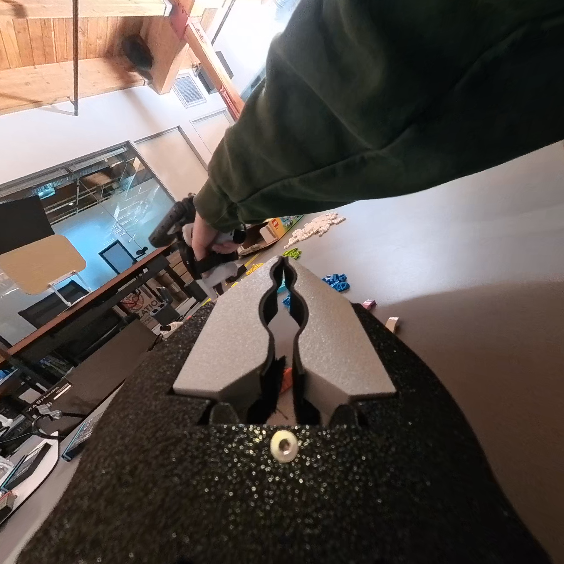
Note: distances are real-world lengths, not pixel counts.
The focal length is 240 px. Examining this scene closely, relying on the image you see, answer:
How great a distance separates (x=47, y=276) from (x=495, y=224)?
71.81 inches

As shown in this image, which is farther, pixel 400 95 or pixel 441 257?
pixel 441 257

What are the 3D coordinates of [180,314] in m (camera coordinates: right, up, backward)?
(-0.259, -0.083, -0.601)

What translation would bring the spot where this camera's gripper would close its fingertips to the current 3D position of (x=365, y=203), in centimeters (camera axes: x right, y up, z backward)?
(18.5, 15.9, -37.2)

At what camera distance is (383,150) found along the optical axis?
6.54 inches

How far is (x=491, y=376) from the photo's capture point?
134 mm

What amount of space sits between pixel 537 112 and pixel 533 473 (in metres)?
0.181

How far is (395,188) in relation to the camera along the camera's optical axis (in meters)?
0.197

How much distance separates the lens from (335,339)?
7.9 cm

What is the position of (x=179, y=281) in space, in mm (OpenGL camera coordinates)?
(-906, 4, -2095)

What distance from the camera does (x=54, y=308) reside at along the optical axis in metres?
2.054

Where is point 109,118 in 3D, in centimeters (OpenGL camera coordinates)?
(-253.7, 240.7, -347.8)

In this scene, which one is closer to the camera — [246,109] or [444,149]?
[444,149]

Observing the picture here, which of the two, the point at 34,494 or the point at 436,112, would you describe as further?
the point at 34,494

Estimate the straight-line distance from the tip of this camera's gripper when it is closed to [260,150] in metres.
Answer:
0.114

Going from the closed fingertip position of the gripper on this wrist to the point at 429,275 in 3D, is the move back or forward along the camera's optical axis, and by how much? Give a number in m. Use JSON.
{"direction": "forward", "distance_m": 0.075}

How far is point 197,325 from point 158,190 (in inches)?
181.06

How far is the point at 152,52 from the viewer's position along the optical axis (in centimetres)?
352.8

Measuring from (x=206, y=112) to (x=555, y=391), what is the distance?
18.707ft

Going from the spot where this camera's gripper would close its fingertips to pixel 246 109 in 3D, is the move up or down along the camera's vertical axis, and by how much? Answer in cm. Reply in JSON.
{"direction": "up", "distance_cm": 13.6}

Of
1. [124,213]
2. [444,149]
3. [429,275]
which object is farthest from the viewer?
[124,213]

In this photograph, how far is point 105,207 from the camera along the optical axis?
343.6 centimetres

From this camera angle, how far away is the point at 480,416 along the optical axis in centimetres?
12.3

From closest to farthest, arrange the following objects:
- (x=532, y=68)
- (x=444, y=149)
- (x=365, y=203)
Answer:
1. (x=532, y=68)
2. (x=444, y=149)
3. (x=365, y=203)

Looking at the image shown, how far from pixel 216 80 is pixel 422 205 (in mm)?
4111

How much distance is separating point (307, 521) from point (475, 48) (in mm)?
204

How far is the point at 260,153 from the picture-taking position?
0.208 metres
